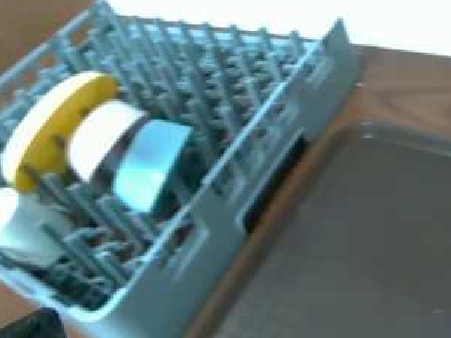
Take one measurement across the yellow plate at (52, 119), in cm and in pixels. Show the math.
Actual size ≈ 16.0 cm
Opposite edges: (14, 185), (94, 71)
Size in the image = √((94 - 14)² + (185 - 71)²) = 139 px
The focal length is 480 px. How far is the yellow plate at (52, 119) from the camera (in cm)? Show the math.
Distance from the camera = focal length · actual size / size in the image = 480 · 16.0 / 139 = 55.3 cm
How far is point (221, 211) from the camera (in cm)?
49.9
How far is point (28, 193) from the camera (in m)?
0.558
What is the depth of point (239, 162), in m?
0.513
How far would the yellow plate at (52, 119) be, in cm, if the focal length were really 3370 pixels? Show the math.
Distance from the camera = focal length · actual size / size in the image = 3370 · 16.0 / 139 = 387.9 cm
